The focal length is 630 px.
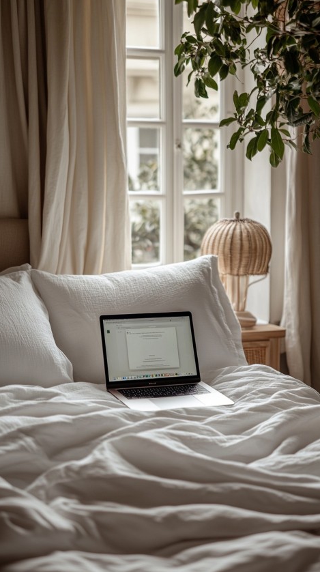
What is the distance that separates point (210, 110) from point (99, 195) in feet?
2.75

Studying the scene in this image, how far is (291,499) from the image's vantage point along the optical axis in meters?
1.13

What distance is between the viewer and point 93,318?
6.77 ft

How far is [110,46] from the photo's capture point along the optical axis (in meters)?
2.52

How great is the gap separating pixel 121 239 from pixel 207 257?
16.9 inches

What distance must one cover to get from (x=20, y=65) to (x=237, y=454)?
177cm

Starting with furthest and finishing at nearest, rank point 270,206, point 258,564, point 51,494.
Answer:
point 270,206, point 51,494, point 258,564

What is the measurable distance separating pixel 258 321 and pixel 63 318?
1238 mm

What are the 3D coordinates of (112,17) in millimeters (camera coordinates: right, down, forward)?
(-188, -1070, 2508)

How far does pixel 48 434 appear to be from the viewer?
4.48 ft

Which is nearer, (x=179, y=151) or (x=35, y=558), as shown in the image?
(x=35, y=558)

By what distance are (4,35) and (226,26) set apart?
4.20 ft

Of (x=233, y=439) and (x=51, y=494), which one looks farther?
(x=233, y=439)

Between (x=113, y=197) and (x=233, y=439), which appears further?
(x=113, y=197)

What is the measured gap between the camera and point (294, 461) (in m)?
1.29

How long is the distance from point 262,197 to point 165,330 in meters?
1.20

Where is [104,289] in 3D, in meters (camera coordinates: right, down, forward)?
(-0.19, 0.01, 2.14)

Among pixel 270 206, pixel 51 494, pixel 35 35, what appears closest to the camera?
pixel 51 494

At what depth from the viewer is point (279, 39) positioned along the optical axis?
54.0 inches

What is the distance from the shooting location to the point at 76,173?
253cm

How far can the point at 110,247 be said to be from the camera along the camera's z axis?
2600mm

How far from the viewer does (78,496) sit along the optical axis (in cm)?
116

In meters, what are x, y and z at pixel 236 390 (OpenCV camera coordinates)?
(0.22, 0.31, 1.84)
